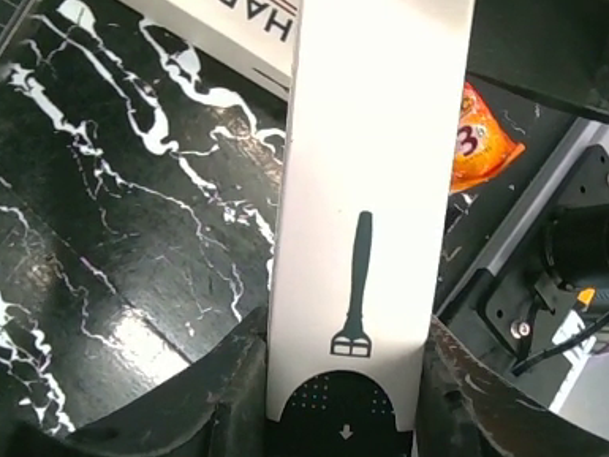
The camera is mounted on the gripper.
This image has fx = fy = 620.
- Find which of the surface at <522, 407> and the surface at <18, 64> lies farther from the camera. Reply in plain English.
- The surface at <18, 64>, I'd say.
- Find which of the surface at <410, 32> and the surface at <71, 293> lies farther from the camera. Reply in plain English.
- The surface at <71, 293>, I'd say.
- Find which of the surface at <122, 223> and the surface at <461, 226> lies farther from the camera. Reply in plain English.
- The surface at <461, 226>, I'd say.
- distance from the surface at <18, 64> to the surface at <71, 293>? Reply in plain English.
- Straight line: 12 cm.
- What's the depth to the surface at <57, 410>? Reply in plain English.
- Roughly 32 cm from the viewpoint.
